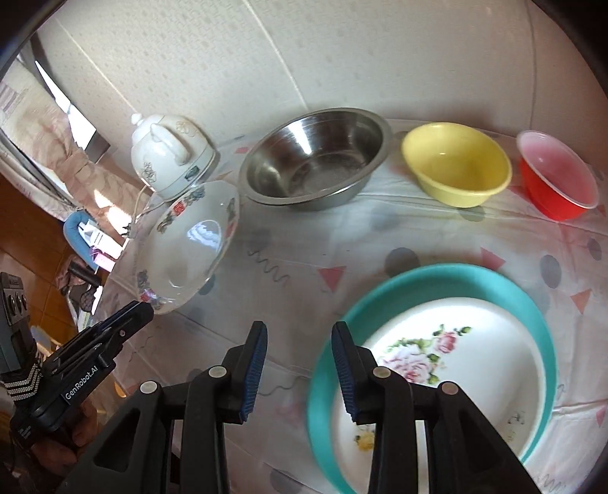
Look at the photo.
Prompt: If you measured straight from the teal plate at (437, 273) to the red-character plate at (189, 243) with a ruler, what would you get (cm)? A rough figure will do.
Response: approx. 31 cm

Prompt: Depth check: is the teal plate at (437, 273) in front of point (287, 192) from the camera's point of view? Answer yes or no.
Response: yes

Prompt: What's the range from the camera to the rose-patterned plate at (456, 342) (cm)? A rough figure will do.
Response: approx. 13 cm

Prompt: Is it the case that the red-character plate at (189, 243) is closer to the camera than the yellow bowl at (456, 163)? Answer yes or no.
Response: no

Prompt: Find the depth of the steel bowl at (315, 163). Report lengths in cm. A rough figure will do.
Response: approx. 29 cm

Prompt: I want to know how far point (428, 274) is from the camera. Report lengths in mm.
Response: approx. 163 mm

